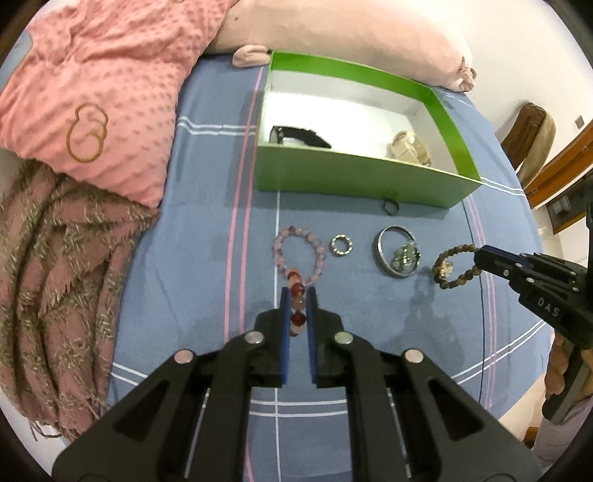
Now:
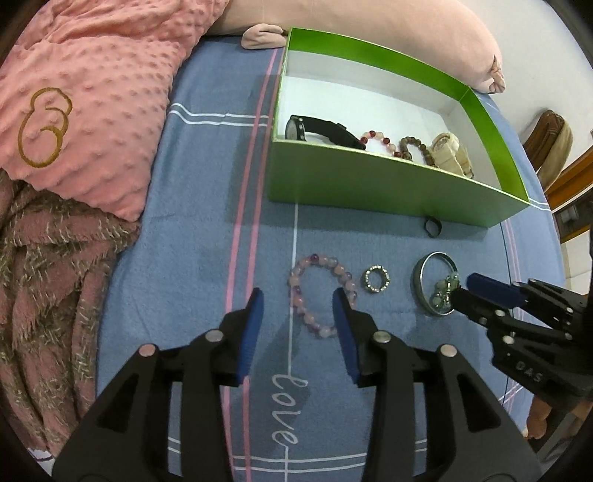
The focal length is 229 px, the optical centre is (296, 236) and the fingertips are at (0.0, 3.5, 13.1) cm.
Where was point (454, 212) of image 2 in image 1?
[411, 195]
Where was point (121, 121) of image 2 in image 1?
[144, 131]
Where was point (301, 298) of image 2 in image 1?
[283, 258]
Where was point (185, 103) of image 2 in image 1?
[190, 116]
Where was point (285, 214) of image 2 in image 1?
[270, 199]
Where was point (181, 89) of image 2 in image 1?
[185, 105]
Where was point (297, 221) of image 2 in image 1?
[279, 204]
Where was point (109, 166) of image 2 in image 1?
[138, 165]
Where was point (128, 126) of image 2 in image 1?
[150, 135]
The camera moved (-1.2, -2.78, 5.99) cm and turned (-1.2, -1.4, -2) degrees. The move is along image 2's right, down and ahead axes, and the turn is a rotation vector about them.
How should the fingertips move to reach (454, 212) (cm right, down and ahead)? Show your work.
Same point in image 1: (411, 195)
Lens distortion: too large to triangulate
Depth by eye ≈ 18.6 cm
Right of the camera ≈ 15.6 cm
Down from the camera ≈ -2.3 cm
From the fingertips = (right, down, depth) - fingertips = (15.6, -2.3, 18.6) - (0.0, 3.5, 13.1) = (15.6, -5.8, 5.5) cm
Would the fingertips close on that exact spot? no
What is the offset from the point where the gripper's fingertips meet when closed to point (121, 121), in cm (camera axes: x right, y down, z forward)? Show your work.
Same point in image 1: (144, 131)
Lens distortion: too large to triangulate
Depth by eye ≈ 12.1 cm
Right of the camera ≈ -13.6 cm
Down from the camera ≈ -9.0 cm
From the fingertips = (right, down, depth) - fingertips = (-13.6, -9.0, 12.1) - (0.0, 3.5, 13.1) = (-13.6, -12.5, -1.0) cm
Would the fingertips close on that exact spot? no
